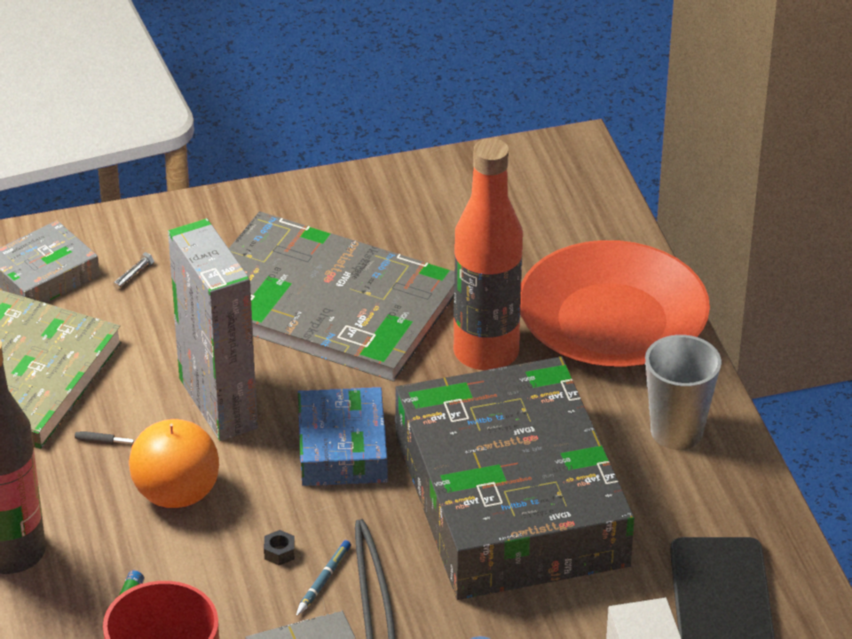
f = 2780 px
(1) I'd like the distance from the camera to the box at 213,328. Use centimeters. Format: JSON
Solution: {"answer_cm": 236}
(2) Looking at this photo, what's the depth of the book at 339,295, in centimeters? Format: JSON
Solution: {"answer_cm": 257}
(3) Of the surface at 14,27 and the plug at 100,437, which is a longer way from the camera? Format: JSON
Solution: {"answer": "surface at 14,27"}
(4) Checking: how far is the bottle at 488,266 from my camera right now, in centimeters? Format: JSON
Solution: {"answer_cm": 244}
